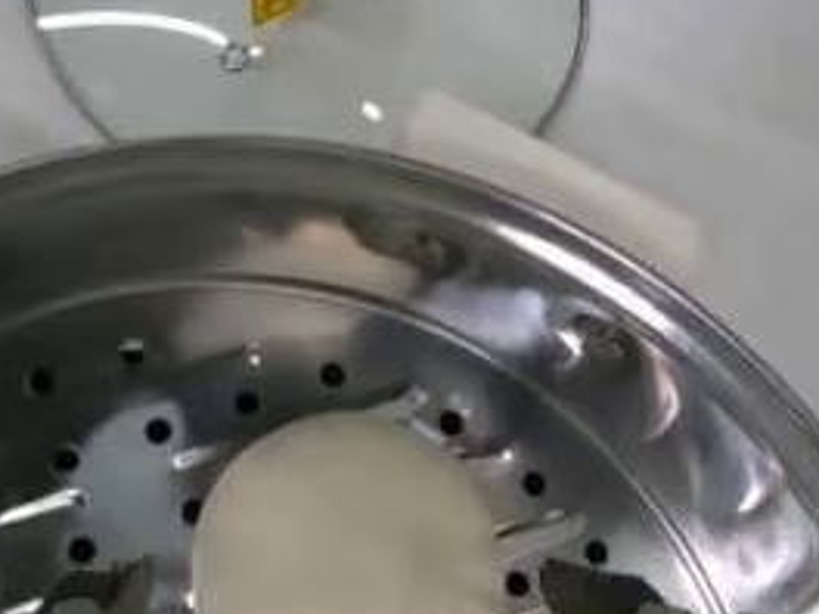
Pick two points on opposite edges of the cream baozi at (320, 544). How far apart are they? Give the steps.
Physical size ≈ 7.1 cm
Edge pixels: (193, 544), (501, 544)
Size in the image = 501 − 193 = 308 px
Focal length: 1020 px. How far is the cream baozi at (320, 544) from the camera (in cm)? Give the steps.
Distance from the camera = focal length × physical size ÷ size in the image = 1020 × 7.1 ÷ 308 = 23.5 cm
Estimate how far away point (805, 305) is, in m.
0.485
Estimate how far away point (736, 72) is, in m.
0.525
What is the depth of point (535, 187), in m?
0.239
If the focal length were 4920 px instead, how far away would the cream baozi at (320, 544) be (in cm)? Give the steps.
Distance from the camera = focal length × physical size ÷ size in the image = 4920 × 7.1 ÷ 308 = 113.4 cm
